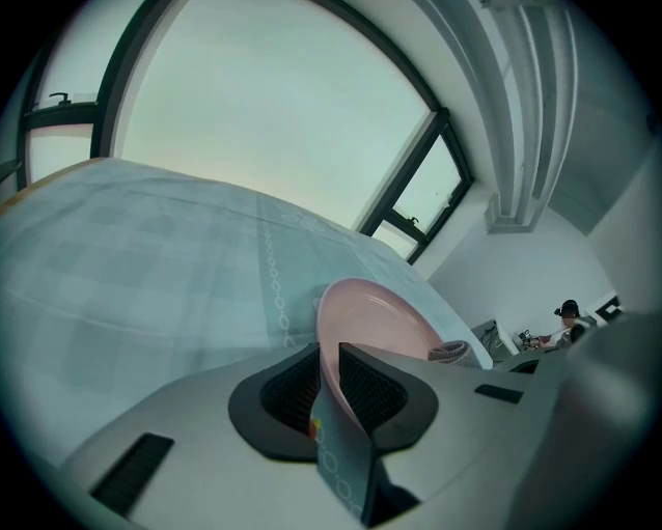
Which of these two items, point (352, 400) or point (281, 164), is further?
point (281, 164)

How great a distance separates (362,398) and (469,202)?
190.4cm

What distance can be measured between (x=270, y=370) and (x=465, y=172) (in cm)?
189.7

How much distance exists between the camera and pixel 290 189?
0.81 meters

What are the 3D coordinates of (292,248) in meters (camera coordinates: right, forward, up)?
(-0.076, 0.300, 0.032)

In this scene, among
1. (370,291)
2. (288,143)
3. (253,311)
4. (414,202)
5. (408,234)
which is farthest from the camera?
(408,234)

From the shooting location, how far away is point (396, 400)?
0.05m

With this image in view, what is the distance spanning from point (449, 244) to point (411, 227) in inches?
19.23

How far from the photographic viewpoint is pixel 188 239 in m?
0.17

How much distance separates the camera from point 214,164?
0.57 meters

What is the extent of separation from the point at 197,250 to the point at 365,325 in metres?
0.26

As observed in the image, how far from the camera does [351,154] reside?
2.611ft

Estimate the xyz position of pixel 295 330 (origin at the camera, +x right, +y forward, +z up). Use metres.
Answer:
(-0.040, 0.164, -0.073)

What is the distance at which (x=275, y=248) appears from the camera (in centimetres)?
27.0

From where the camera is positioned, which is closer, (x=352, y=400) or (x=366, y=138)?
(x=352, y=400)

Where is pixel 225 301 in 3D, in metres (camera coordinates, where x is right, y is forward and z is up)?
(-0.110, 0.144, -0.038)

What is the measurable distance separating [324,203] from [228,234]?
0.81m

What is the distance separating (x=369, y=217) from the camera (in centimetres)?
108.1

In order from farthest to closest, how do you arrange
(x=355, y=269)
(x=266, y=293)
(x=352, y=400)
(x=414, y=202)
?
(x=414, y=202) → (x=355, y=269) → (x=266, y=293) → (x=352, y=400)

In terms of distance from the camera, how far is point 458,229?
1.28m

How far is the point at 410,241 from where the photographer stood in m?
1.47

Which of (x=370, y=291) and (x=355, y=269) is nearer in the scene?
(x=370, y=291)

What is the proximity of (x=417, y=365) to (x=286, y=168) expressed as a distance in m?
0.91
